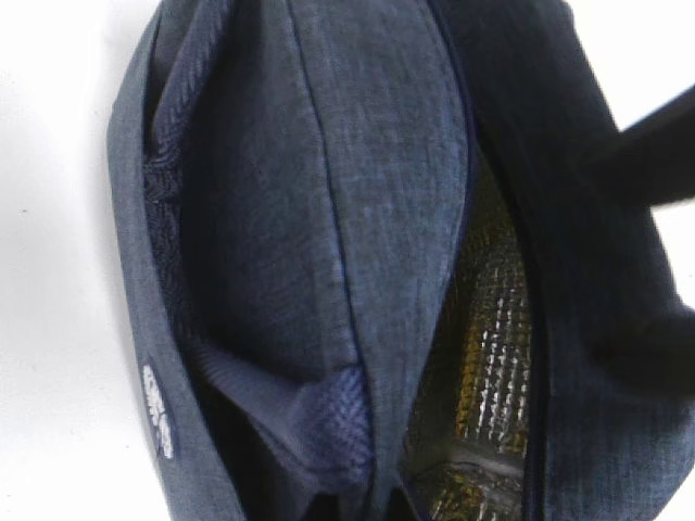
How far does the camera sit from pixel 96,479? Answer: 26.5 cm
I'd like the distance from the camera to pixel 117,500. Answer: 26.6 cm
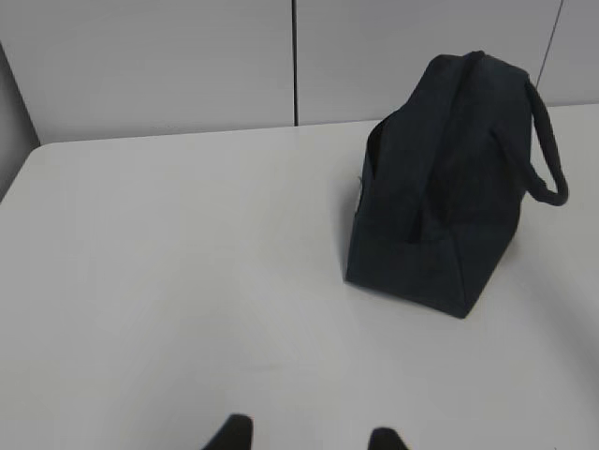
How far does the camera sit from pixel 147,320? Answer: 45.8 cm
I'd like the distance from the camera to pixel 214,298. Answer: 47.7 cm
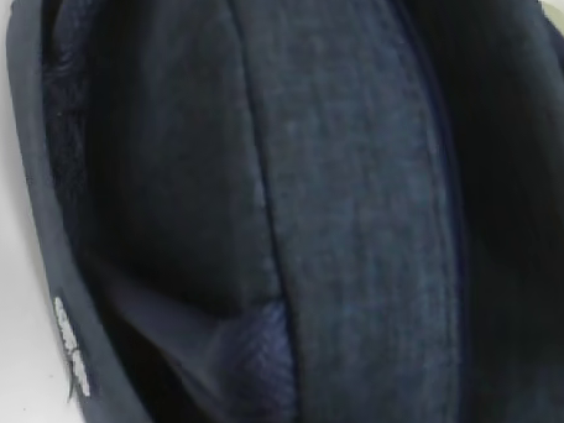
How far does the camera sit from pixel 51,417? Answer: 28.4 cm
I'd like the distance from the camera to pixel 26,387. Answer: 28.3 cm
